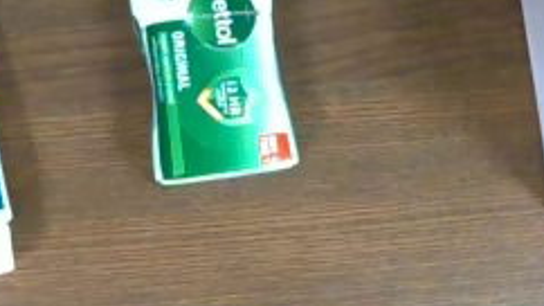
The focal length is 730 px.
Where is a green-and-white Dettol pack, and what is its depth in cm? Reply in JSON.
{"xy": [201, 3], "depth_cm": 28.6}
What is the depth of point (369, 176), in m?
0.311
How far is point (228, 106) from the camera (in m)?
0.279
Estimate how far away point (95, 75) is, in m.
0.308
